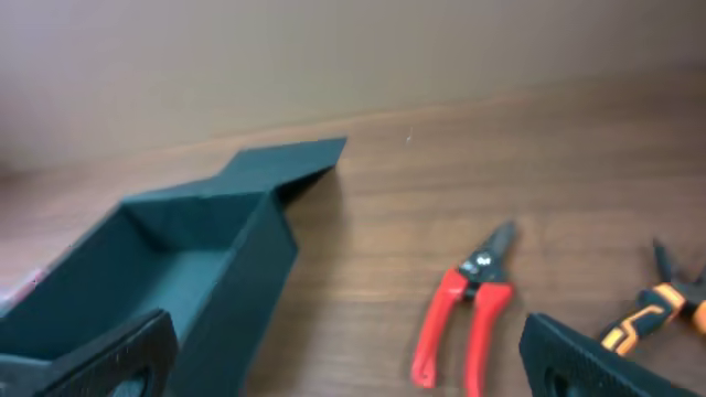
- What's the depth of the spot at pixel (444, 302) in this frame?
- 0.271 m
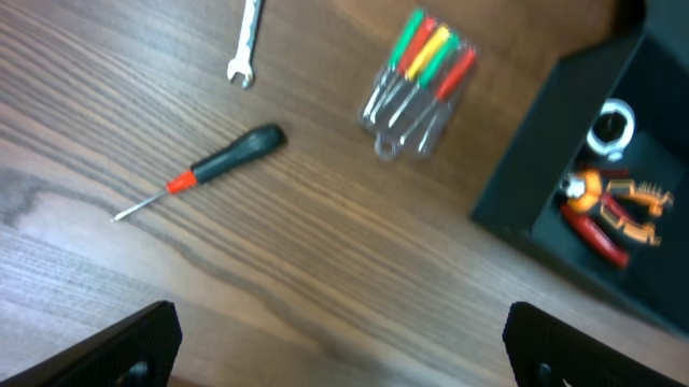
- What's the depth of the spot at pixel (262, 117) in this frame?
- 0.287 m
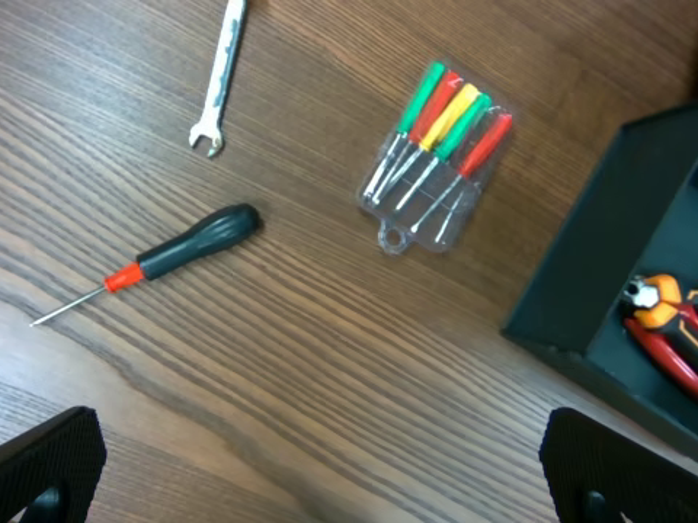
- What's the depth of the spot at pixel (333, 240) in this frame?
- 0.310 m
